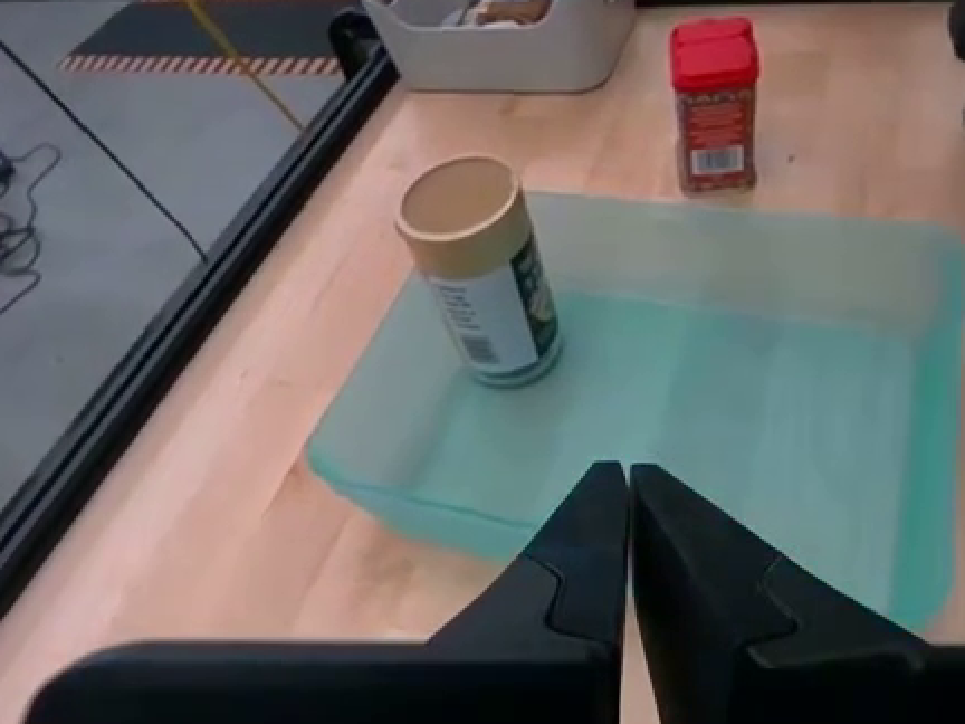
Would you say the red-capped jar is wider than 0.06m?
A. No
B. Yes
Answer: A
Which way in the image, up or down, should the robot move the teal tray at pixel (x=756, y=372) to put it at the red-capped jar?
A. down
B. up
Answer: B
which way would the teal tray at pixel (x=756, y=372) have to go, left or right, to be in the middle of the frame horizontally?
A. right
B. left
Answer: B
